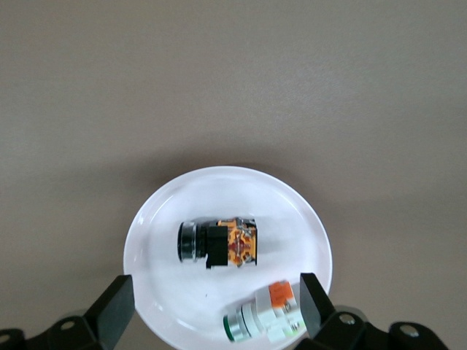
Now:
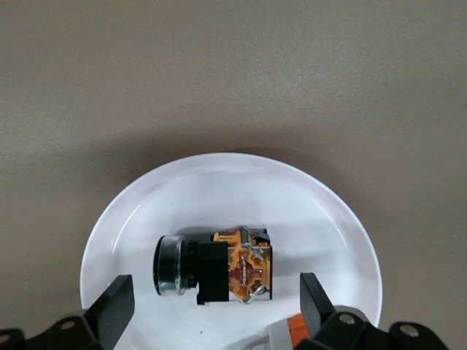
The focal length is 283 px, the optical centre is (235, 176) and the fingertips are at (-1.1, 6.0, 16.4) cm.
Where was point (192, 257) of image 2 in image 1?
[203, 236]
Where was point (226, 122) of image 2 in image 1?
[228, 145]
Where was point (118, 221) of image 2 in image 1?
[152, 211]
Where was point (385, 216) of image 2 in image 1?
[336, 212]
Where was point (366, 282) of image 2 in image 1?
[322, 256]
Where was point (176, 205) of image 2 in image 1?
[192, 201]
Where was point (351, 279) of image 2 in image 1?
[312, 254]
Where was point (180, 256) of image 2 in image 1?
[195, 235]
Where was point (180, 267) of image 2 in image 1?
[195, 243]
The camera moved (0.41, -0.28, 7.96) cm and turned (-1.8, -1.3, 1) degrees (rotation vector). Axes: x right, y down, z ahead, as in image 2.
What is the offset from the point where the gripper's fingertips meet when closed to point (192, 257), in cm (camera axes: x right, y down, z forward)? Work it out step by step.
Same point in image 1: (203, 236)
Lens distortion: small
Without the rotation = (203, 236) rotated by (1.8, 1.3, -1) degrees = (211, 227)
Shift in y = 227 − 257 = -30 px
Pixels from centre = 227 − 176 = 51 px
Depth = (focal length × move down − pixels from centre × move ahead) ÷ shift = (283 × (-0.28) − 51 × 7.96) ÷ (-30) = (-79.24 − 405.96) ÷ (-30) = -485.2 ÷ (-30) = 16.2 cm
Right of the camera = (x − centre x) × depth ÷ focal length = (192 − 235) × 16.2 ÷ 283 = -2.5 cm
Down from the camera = (y − centre y) × depth ÷ focal length = (257 − 176) × 16.2 ÷ 283 = 4.6 cm
From the fingertips = (right, down, depth) − fingertips = (-2.5, 4.6, 16.2) − (-1.1, 6.0, 16.4) = (-1.4, -1.4, -0.2) cm
Between the fingers? maybe
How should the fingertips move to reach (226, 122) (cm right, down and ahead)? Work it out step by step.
Same point in image 1: (228, 145)
Lens distortion: small
Without the rotation = (228, 145) rotated by (1.8, 1.3, -1) degrees = (234, 136)
Shift in y = 136 − 122 = 14 px
Pixels from centre = 136 − 176 = -40 px
Depth = (focal length × move down − pixels from centre × move ahead) ÷ shift = (283 × (-0.28) − (-40) × 7.96) ÷ 14 = (-79.24 − (-318.4)) ÷ 14 = 239.16 ÷ 14 = 17.1 cm
Right of the camera = (x − centre x) × depth ÷ focal length = (226 − 235) × 17.1 ÷ 283 = -0.5 cm
Down from the camera = (y − centre y) × depth ÷ focal length = (122 − 176) × 17.1 ÷ 283 = -3.3 cm
From the fingertips = (right, down, depth) − fingertips = (-0.5, -3.3, 17.1) − (-1.1, 6.0, 16.4) = (0.6, -9.3, 0.7) cm
Between the fingers? no
